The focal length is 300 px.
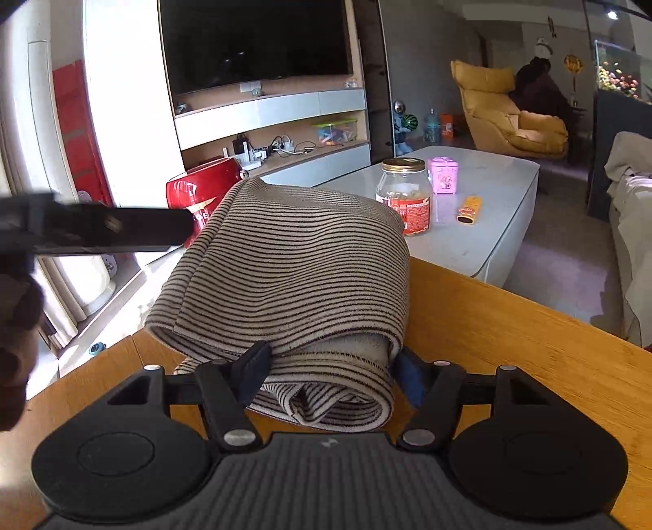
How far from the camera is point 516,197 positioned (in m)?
0.748

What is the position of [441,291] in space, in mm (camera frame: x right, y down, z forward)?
(99, 13, 258)

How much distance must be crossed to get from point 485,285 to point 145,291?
5.070 ft

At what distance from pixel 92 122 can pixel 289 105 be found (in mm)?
1385

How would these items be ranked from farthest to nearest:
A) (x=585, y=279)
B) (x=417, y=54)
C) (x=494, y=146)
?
(x=417, y=54), (x=494, y=146), (x=585, y=279)

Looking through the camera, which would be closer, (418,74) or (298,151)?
(298,151)

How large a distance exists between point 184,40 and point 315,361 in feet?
6.778

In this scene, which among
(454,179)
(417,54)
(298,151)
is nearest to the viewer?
(454,179)

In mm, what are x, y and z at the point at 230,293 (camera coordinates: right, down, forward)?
(-59, 10, 175)

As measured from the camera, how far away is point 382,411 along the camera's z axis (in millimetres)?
119

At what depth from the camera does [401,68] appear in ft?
9.178

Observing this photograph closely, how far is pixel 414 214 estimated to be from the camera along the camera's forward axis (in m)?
0.571

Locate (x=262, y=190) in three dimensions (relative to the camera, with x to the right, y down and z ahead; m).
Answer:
(-0.055, -0.071, 0.238)

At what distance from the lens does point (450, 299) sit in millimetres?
247

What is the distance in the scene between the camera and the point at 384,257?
0.626 feet

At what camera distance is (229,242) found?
20.2cm

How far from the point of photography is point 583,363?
0.160 meters

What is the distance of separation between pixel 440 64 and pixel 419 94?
0.856m

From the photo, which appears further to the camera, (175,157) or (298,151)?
(298,151)

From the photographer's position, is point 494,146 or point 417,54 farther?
point 417,54

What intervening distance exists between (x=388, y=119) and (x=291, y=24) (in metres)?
1.420

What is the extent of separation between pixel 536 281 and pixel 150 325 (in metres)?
1.338

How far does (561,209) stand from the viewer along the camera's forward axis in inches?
63.81
